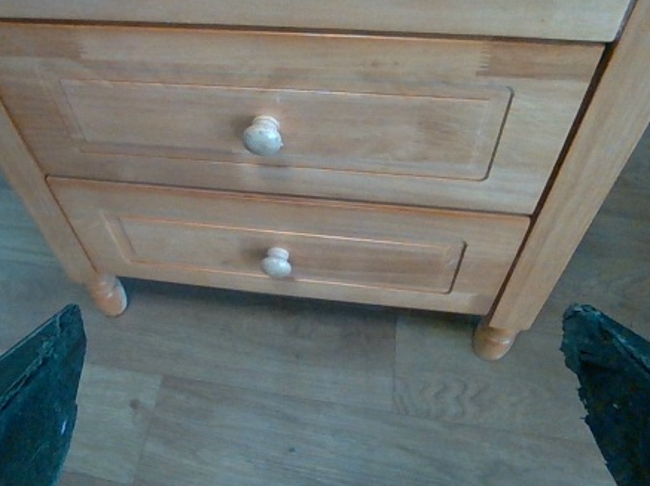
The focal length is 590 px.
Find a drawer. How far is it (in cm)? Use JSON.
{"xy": [402, 256], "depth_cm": 47.3}
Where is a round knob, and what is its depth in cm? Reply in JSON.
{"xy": [262, 140], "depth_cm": 36.9}
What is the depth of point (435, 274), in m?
0.489
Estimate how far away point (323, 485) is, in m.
0.546
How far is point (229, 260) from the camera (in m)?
0.524
